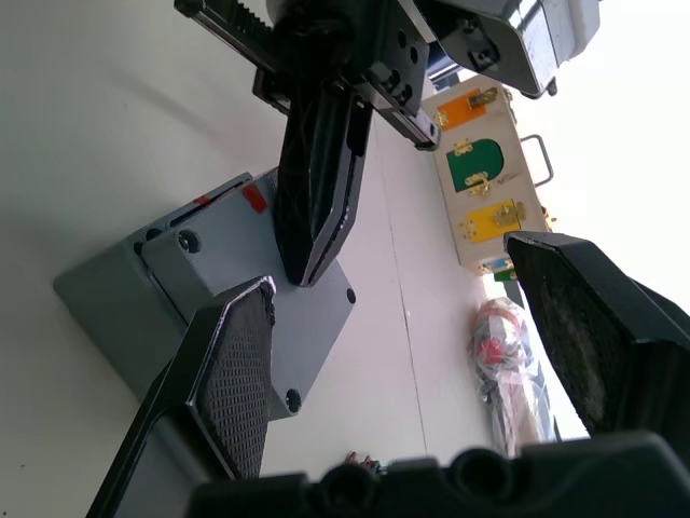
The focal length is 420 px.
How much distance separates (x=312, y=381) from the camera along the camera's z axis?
15.0 cm

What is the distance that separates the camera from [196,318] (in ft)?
0.258

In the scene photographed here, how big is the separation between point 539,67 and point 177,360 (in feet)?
0.397

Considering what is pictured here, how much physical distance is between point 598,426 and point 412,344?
300mm

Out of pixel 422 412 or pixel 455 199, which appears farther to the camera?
pixel 455 199

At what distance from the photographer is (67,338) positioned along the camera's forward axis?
0.130 meters

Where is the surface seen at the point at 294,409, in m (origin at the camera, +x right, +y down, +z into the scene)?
(-0.016, 0.050, 0.137)

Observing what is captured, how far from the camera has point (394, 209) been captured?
1.358 feet

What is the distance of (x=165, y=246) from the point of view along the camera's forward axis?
11.8 centimetres

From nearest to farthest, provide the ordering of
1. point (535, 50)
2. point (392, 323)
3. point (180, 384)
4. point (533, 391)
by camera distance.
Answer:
point (180, 384) → point (535, 50) → point (392, 323) → point (533, 391)

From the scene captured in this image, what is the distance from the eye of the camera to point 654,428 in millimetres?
60

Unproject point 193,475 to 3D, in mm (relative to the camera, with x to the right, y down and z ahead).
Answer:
(-23, 34, 64)

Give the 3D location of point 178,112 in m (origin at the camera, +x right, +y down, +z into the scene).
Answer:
(-0.078, -0.067, 0.196)

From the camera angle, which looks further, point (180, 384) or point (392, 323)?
point (392, 323)

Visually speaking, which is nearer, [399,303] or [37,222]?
[37,222]

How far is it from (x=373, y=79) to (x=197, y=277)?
3.42 inches

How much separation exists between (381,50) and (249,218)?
0.071 meters

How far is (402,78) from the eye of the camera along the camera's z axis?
14.9 centimetres

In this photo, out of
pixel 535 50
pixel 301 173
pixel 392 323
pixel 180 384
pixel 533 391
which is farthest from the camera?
pixel 533 391

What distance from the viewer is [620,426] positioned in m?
0.063

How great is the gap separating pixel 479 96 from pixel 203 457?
646 mm

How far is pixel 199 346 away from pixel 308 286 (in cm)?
9.2

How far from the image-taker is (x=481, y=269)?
60.0cm
